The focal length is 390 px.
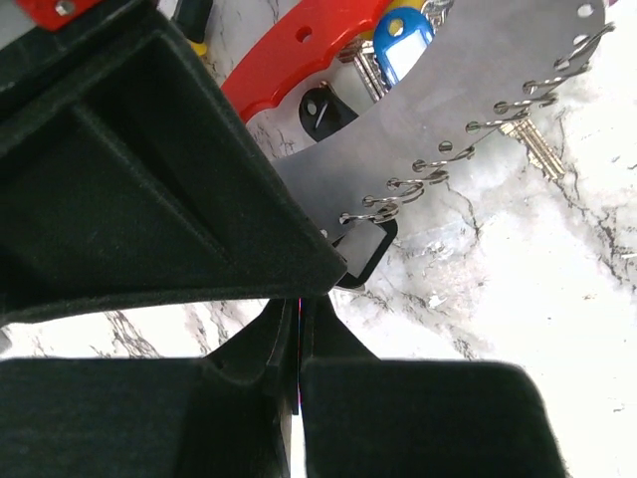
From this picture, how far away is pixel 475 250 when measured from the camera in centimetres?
17.5

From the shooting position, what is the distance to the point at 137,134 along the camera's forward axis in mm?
82

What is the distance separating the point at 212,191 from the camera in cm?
9.3

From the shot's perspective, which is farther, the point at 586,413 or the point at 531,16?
the point at 586,413

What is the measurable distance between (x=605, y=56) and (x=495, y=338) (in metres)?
0.124

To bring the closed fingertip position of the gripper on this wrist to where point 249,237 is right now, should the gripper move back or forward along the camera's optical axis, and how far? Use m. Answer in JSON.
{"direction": "back", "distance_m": 0.048}

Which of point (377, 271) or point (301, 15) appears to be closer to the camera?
point (301, 15)

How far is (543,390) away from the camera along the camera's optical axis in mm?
189

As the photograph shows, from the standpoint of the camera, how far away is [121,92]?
3.03 inches

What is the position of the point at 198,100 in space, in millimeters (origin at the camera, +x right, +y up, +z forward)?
(-26, 31, 83)

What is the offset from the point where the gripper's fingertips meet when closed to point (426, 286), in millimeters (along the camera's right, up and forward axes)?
(57, -2, 38)

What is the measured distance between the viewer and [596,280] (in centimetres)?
16.4

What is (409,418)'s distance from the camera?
0.031 metres

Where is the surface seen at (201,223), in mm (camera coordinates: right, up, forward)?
(-29, 5, 95)

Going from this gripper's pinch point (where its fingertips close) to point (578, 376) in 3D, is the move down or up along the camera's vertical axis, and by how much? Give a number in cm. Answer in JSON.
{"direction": "down", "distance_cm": 4.4}

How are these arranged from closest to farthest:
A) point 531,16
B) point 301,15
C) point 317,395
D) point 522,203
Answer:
1. point 317,395
2. point 531,16
3. point 301,15
4. point 522,203

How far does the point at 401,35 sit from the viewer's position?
0.480ft

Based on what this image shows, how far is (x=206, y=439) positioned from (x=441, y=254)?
158mm

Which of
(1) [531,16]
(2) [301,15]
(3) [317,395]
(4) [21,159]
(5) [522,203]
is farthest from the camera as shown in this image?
(5) [522,203]

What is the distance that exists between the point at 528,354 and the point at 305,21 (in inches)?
6.90

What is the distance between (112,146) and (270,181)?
0.118 feet

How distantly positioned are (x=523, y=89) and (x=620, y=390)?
15.6 centimetres

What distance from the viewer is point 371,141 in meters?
0.120

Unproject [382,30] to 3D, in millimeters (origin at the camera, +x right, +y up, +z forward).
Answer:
(23, 81, 148)

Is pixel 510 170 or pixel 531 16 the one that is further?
pixel 510 170

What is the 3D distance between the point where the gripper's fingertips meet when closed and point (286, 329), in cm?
5.3

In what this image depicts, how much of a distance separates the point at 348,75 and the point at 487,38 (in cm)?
7.3
